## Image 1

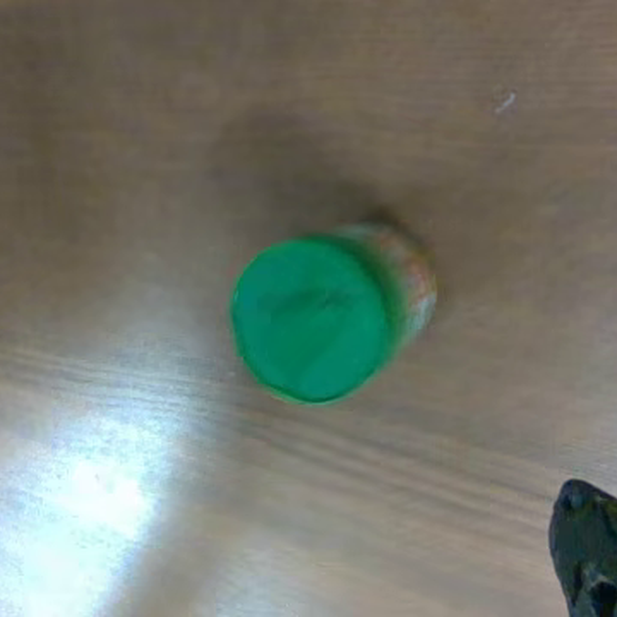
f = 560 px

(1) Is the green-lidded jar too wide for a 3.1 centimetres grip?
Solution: Yes.
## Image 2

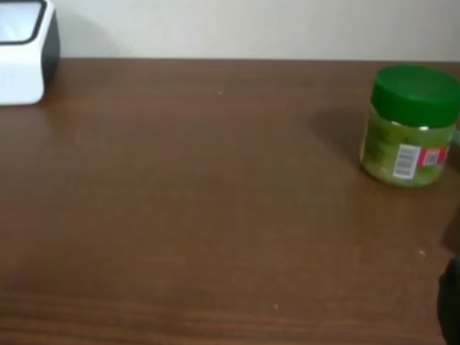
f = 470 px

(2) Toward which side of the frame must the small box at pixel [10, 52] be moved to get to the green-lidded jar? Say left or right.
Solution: Right.
